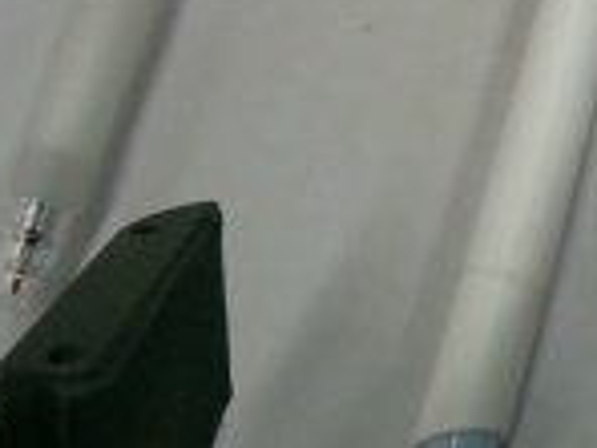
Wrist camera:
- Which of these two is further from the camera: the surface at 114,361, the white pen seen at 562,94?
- The white pen seen at 562,94
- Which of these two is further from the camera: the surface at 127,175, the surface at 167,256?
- The surface at 127,175
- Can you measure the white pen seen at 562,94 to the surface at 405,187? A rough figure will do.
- 3 centimeters
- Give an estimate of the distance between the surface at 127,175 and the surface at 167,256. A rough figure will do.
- 6 centimeters
